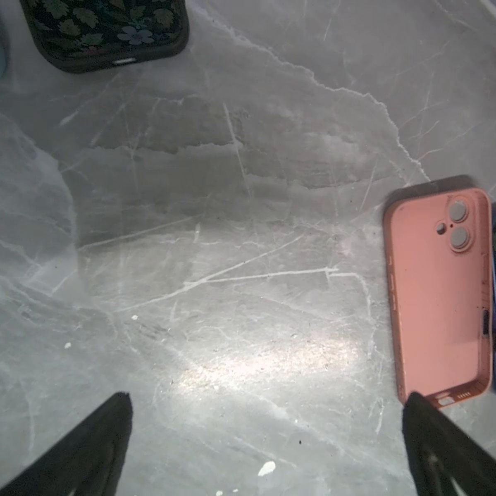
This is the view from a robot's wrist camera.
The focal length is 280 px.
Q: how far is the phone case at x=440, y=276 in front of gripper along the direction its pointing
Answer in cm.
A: 11.0 cm
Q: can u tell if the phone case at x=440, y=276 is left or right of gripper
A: right
